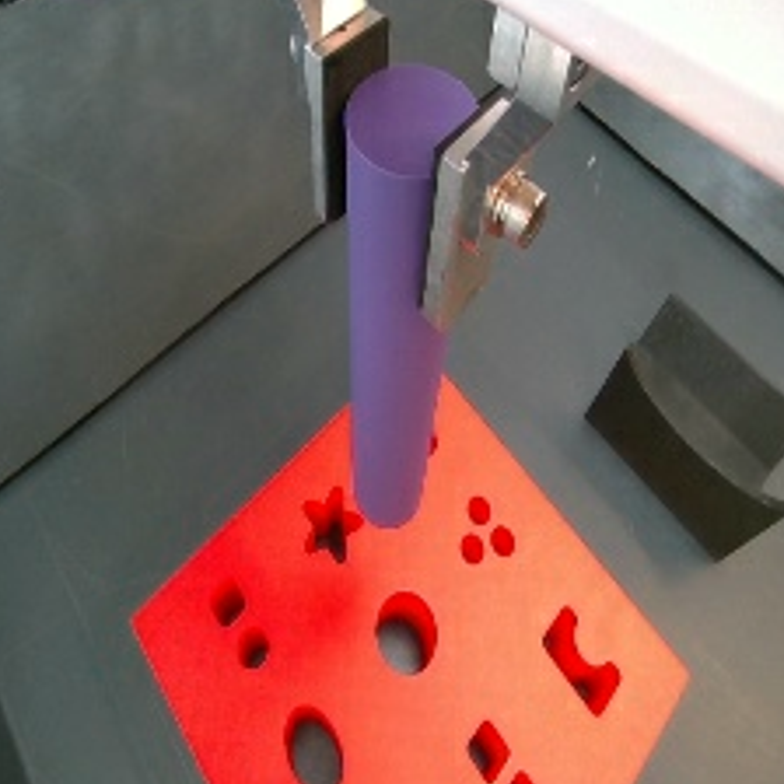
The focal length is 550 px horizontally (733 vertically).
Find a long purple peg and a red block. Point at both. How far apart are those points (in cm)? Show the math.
Long purple peg: pixel (390, 306), depth ≈ 15.7 cm
Red block: pixel (274, 617), depth ≈ 31.3 cm
Difference across the image ≈ 13.7 cm
Depth difference = 31.3 - 15.7 = 15.6 cm
Straight-line distance = sqrt(difference across the image^2 + depth difference^2) = sqrt(13.7^2 + 15.6^2) = 20.8 cm
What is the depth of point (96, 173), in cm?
39.5
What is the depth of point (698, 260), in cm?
50.8
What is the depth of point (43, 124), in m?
0.375
